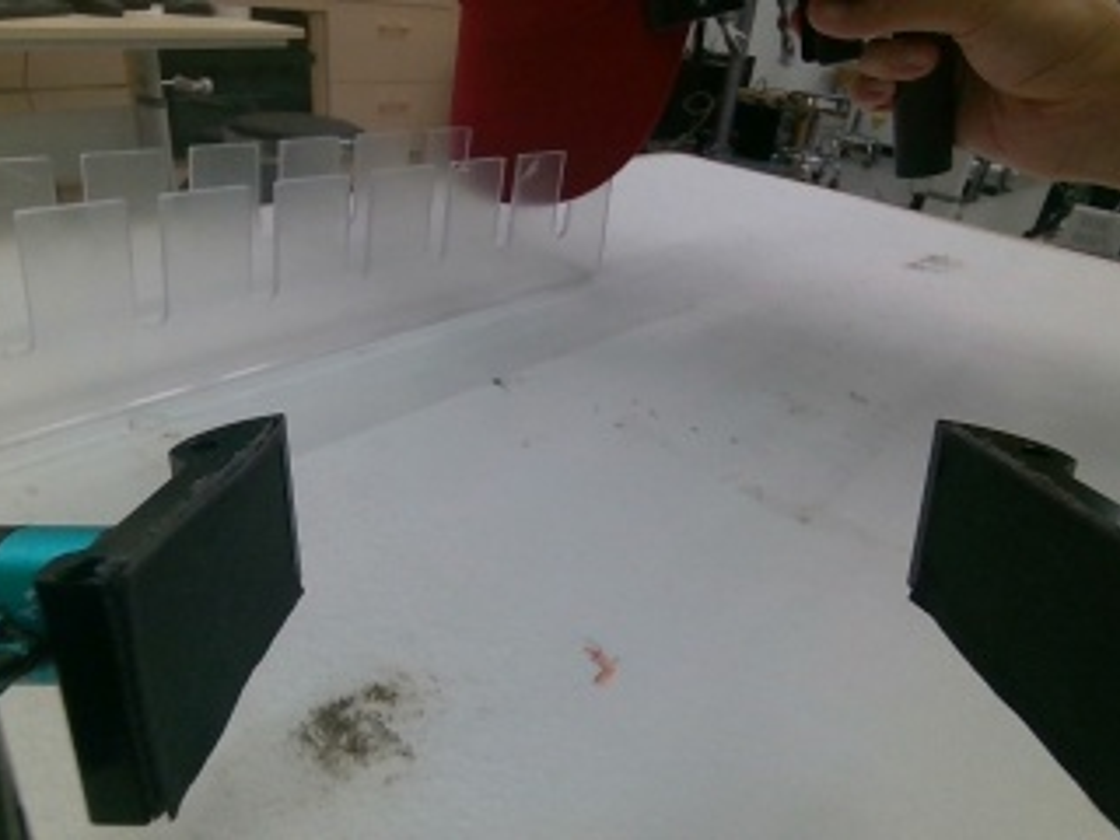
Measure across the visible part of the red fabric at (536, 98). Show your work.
Actual size ≈ 9.9 cm
Edges: (453, 98), (666, 98)
Size in pixels = 666 - 453 = 213 px
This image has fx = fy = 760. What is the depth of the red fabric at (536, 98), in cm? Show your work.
Depth = focal length · actual size / size in pixels = 760 · 9.9 / 213 = 35.3 cm
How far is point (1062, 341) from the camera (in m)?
0.391
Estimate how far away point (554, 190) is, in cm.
35.0
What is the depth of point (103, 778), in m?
0.064
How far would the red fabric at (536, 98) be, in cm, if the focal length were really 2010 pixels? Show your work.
Depth = focal length · actual size / size in pixels = 2010 · 9.9 / 213 = 93.4 cm
